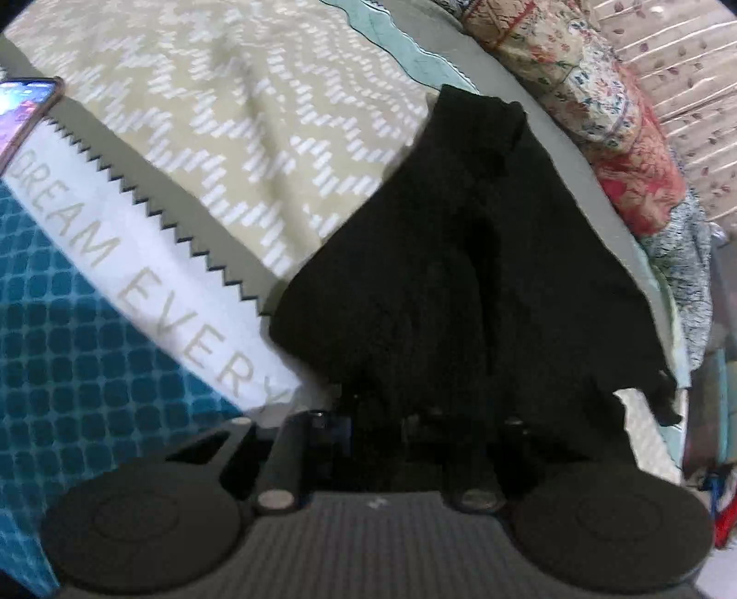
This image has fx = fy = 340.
Question: depth from camera for the patterned bedspread at (x=277, y=115)
Answer: 15 centimetres.

Question: Looking at this photo, is the point at (x=270, y=189) or the point at (x=404, y=38) farther from where the picture was taken?
Answer: The point at (x=404, y=38).

Question: I need the depth offset of the point at (x=654, y=432) relative to the point at (x=259, y=207), please.
Answer: 27 centimetres.

Question: how far away is the point at (x=337, y=83) from the camera in this shot
Answer: 19 centimetres.

